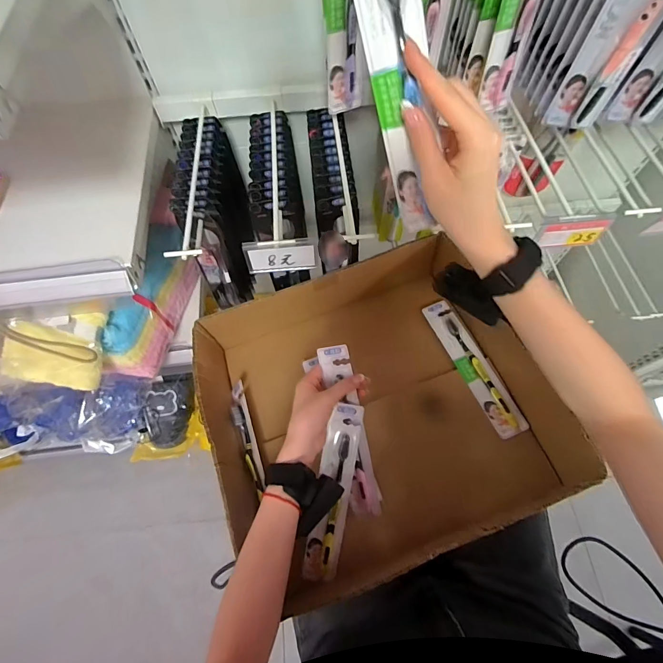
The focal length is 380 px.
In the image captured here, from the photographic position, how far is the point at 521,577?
47.8 cm

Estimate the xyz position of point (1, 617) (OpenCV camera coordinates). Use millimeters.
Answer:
(-931, 805, 1072)

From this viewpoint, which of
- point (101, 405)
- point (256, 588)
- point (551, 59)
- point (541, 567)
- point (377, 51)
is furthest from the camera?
point (101, 405)

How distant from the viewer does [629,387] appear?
1.021ft

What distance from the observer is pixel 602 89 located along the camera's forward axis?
0.402 m

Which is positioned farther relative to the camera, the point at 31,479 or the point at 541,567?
the point at 31,479

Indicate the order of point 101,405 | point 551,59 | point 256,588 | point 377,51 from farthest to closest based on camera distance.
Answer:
1. point 101,405
2. point 551,59
3. point 256,588
4. point 377,51

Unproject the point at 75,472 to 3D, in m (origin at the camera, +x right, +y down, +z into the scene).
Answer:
(-0.798, 0.439, 1.183)

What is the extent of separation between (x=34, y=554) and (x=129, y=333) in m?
1.094

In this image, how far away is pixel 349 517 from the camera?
0.523 m

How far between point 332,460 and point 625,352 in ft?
2.858

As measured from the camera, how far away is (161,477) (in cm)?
125.5

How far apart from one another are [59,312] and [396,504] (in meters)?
0.513

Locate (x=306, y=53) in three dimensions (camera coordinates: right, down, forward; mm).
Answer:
(-33, -367, 502)

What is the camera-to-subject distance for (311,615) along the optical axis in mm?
491

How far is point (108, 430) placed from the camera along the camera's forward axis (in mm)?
954

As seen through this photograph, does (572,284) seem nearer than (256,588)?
No

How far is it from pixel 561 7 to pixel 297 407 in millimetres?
528

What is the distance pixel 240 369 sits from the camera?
64.1 cm

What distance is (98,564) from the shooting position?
120.2cm

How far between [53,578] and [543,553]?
1.380 metres

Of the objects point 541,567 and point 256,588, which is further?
point 541,567

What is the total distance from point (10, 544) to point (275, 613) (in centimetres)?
121.9
